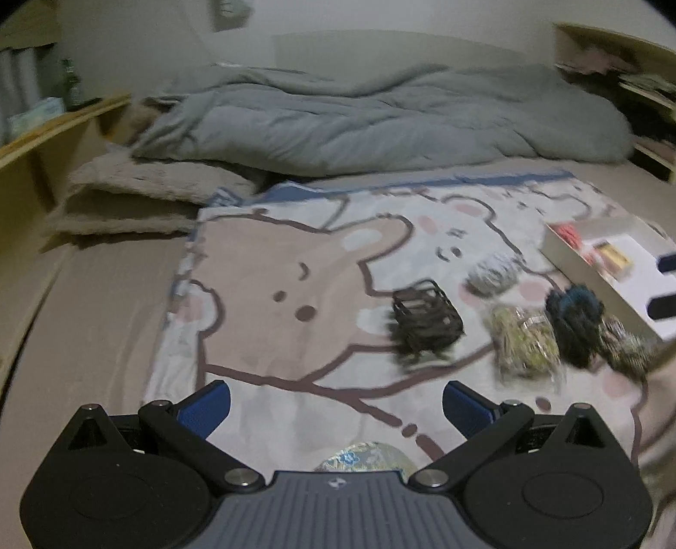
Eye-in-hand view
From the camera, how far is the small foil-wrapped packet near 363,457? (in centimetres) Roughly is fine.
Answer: 21 cm from the camera.
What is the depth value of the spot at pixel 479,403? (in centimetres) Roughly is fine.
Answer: Its depth is about 10 cm.
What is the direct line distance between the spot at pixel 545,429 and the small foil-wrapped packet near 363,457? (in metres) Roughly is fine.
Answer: It comes to 0.17 m.
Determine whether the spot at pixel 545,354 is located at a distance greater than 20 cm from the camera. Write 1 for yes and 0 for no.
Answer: 1
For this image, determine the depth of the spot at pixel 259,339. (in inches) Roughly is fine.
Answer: Approximately 14 in.
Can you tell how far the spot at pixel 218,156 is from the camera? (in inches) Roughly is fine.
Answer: 24 in.
